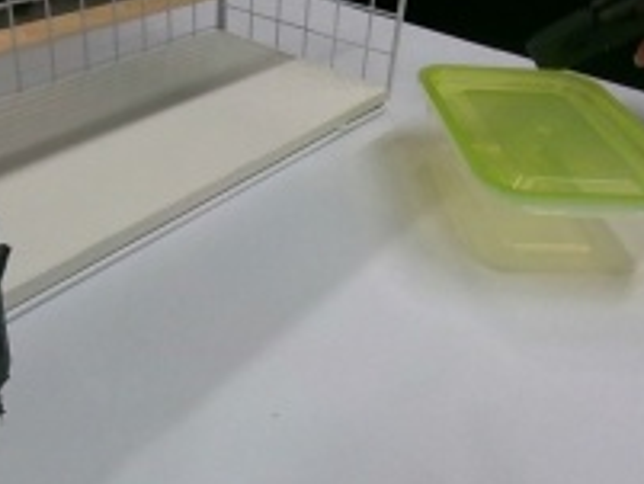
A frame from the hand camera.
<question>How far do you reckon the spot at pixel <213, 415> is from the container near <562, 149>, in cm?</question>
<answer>Around 21.8 centimeters.</answer>
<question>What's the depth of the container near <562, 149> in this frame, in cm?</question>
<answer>Around 35.2 centimeters.</answer>
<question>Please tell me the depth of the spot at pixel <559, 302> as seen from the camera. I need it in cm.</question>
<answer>Around 32.4 centimeters.</answer>
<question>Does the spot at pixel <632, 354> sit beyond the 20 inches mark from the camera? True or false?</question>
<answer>False.</answer>
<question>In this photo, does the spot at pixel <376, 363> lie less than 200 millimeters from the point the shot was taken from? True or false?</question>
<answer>False.</answer>
